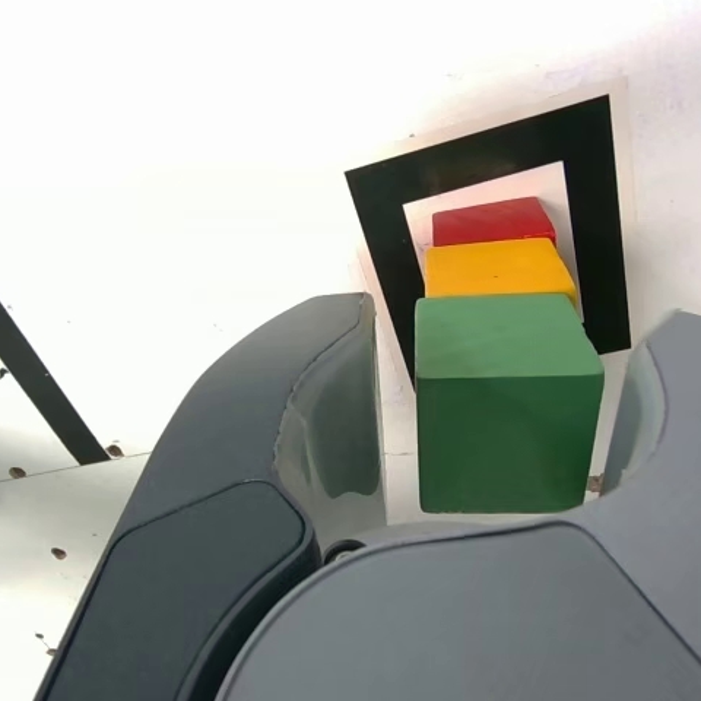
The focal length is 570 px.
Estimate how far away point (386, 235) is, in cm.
22.9
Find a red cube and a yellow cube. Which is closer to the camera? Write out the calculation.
Red cube: at (508, 219), depth ≈ 20.4 cm
Yellow cube: at (525, 266), depth ≈ 17.0 cm
Comparison: 17.0 < 20.4
Answer: yellow cube
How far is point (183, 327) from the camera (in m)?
0.258
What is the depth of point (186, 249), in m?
0.238
